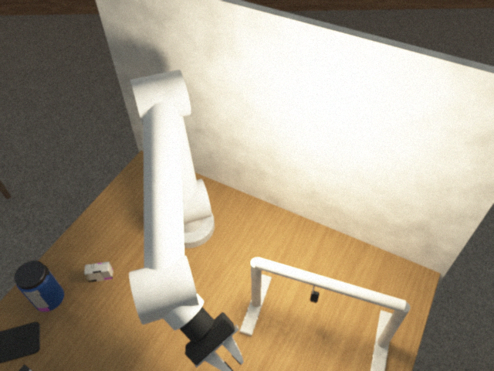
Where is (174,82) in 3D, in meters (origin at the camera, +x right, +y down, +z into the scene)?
(-0.160, -0.226, 0.989)

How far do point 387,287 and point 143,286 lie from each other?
2.089ft

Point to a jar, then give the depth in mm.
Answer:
(38, 286), 1034 mm

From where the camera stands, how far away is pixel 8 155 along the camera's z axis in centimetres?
247.8

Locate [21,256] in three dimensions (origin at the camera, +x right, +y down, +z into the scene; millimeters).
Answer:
(-1034, 325, 2073)

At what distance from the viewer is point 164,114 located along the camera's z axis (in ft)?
3.197

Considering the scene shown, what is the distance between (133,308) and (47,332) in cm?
20.8

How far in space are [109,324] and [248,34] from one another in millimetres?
748

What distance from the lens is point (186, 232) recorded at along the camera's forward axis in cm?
121.6

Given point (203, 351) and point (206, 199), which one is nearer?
point (203, 351)

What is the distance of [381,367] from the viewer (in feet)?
3.317

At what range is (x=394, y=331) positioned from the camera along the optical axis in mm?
964

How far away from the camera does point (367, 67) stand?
0.850m

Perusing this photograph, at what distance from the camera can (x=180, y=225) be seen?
2.994ft

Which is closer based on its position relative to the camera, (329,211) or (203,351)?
(203,351)

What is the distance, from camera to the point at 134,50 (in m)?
1.137

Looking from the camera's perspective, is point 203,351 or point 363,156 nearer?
point 203,351

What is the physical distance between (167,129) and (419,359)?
1401mm
